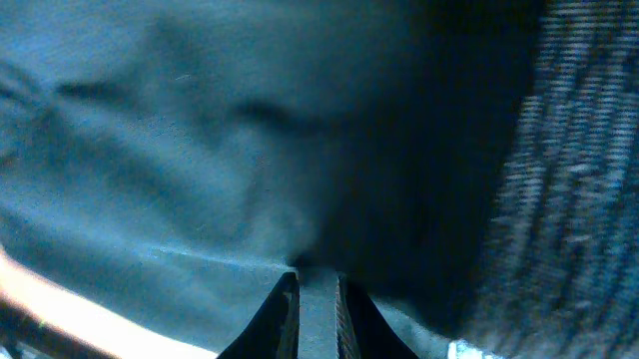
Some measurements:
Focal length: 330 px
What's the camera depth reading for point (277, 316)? 6.9 centimeters
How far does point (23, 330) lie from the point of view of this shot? 32.2 centimeters
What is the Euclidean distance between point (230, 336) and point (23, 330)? 32.8 centimeters
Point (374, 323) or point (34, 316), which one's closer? point (374, 323)
